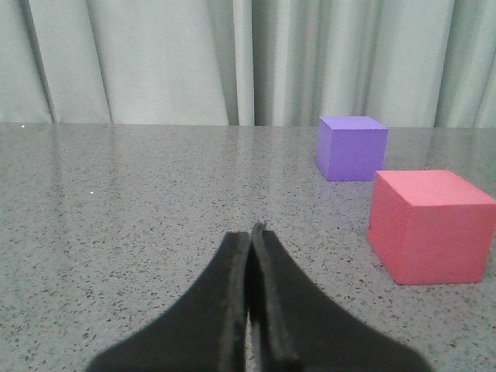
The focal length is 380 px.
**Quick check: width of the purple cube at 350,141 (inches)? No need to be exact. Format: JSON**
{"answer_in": 3}

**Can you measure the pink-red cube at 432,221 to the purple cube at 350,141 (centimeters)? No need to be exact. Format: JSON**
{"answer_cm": 18}

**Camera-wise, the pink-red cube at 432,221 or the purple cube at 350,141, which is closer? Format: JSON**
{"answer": "pink-red cube"}

